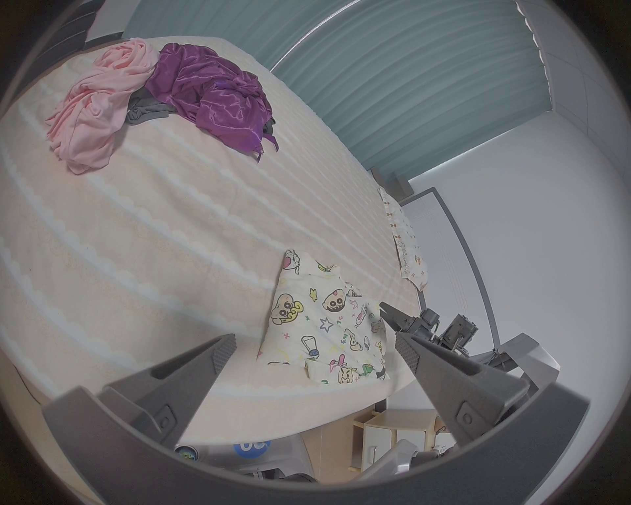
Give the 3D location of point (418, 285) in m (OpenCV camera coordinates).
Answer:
(0.712, 0.225, 1.045)

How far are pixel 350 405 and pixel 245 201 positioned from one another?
459 mm

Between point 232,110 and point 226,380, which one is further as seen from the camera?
point 232,110

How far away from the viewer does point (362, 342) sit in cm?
32.4

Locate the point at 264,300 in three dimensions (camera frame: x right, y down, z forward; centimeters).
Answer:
(-7.5, 7.2, 24.5)

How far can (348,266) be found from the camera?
0.467 metres

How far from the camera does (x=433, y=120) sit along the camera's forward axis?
3.534 ft

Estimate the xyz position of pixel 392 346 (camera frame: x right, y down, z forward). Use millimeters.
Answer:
(262, 316, 498)

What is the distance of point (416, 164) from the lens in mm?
1486

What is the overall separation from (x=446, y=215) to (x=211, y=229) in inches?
63.75

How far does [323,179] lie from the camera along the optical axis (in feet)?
1.868

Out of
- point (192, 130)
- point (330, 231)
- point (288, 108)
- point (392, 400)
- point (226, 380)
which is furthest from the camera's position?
point (392, 400)

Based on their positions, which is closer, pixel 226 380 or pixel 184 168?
pixel 226 380

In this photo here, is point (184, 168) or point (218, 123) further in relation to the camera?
point (218, 123)

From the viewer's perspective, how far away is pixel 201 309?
17.5 cm

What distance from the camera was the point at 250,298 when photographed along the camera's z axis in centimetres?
23.1

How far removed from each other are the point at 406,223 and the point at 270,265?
1.192 meters

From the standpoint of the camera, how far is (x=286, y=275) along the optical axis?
0.265 metres

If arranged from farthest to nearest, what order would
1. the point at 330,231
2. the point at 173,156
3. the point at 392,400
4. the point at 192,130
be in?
the point at 392,400, the point at 330,231, the point at 192,130, the point at 173,156

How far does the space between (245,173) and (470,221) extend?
1540 millimetres

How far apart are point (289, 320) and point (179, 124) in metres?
0.401

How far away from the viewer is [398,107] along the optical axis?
1.050m

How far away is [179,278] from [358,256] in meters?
0.477
